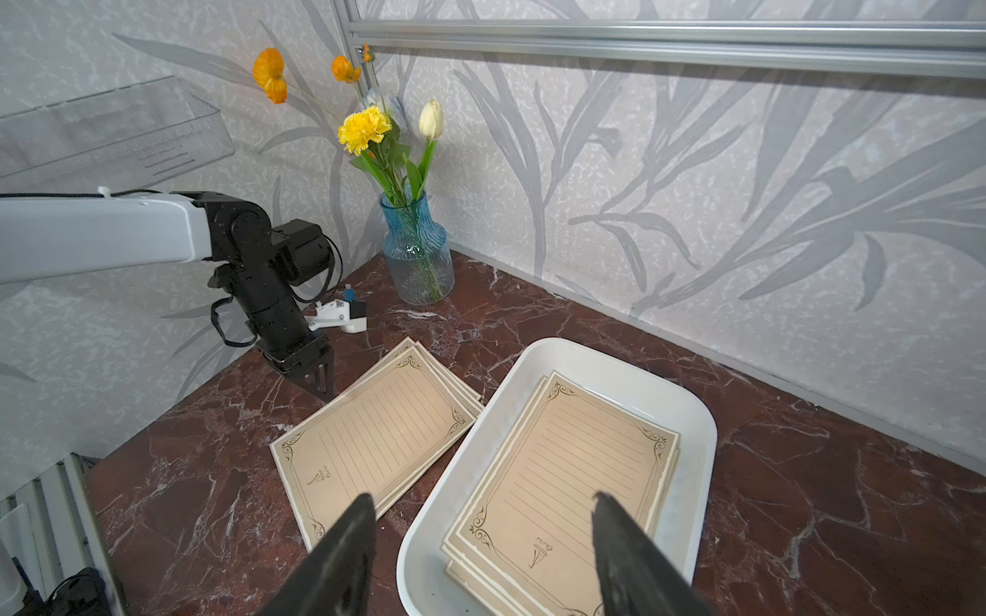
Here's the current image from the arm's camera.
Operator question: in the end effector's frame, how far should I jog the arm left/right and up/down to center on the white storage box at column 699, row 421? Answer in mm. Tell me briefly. Move the gripper 262 mm right and 214 mm down.
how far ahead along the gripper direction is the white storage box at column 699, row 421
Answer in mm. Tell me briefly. 261 mm along the approach axis.
